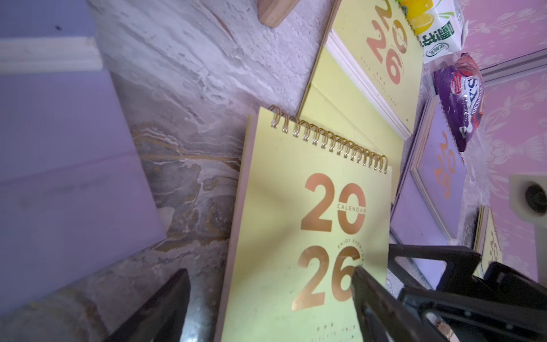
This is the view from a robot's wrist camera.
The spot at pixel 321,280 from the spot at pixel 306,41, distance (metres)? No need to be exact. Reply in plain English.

The real-world distance between the spot at pixel 321,280 and the spot at pixel 306,41 is approximately 0.17 metres.

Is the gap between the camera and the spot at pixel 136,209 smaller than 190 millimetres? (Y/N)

Y

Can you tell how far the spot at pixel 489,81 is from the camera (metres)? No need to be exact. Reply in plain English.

The range from the camera to the spot at pixel 489,81 is 0.54 metres.

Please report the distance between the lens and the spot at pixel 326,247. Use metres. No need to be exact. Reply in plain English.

The spot at pixel 326,247 lies at roughly 0.13 metres from the camera.

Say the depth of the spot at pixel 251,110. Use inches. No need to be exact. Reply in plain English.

From the lens, the spot at pixel 251,110 is about 5 inches away.

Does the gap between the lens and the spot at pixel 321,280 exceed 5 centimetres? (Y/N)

Y

